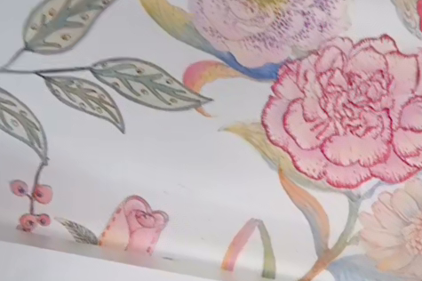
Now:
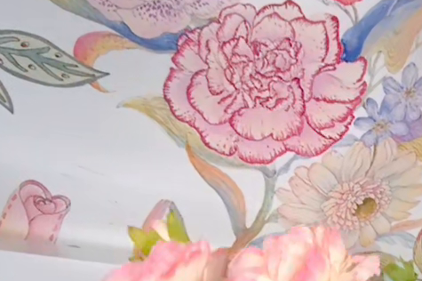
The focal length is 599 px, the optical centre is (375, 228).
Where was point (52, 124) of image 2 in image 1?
[158, 145]
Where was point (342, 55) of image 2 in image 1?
out of view
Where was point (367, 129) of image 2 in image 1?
out of view
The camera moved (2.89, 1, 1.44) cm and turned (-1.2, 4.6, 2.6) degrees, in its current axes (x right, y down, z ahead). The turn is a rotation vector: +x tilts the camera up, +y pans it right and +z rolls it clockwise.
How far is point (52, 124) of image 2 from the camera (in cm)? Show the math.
In image 1: (158, 145)
Lens distortion: small, but non-square pixels can throw off triangulation
Depth by eye ≈ 46.7 cm
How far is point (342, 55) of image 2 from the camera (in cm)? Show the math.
In image 1: out of view, so can't triangulate
Depth by eye ≈ 48.7 cm
